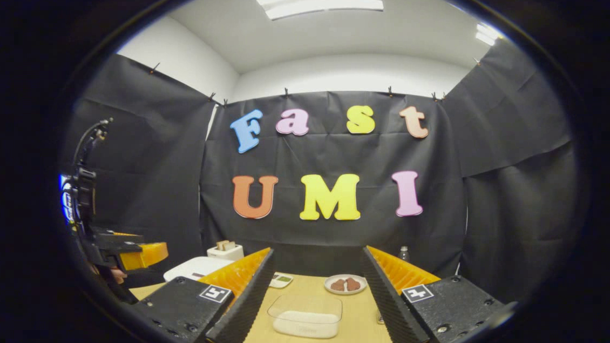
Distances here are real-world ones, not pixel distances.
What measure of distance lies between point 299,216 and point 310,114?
0.81 m

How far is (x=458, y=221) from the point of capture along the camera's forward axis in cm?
72.0

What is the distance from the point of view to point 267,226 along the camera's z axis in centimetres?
99.9

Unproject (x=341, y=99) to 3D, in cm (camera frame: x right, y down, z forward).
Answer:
(27.3, -63.3, 120.5)

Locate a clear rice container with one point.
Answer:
[306,315]

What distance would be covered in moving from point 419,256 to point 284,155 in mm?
1139

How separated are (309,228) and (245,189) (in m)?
0.49

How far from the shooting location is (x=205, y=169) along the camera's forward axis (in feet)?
3.52

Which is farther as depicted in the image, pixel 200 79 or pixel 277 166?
pixel 200 79

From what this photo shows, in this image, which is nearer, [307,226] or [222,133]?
[307,226]

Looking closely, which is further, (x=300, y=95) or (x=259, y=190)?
(x=300, y=95)

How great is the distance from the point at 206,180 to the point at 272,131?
0.60 meters

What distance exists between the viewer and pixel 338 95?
122.2 cm

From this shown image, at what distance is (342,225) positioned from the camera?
3.077 ft

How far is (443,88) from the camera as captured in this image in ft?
4.67

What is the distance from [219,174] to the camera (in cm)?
108.4

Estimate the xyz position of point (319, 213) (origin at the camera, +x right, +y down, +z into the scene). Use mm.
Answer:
(87, 281, 999)

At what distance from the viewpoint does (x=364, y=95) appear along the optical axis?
1184 millimetres
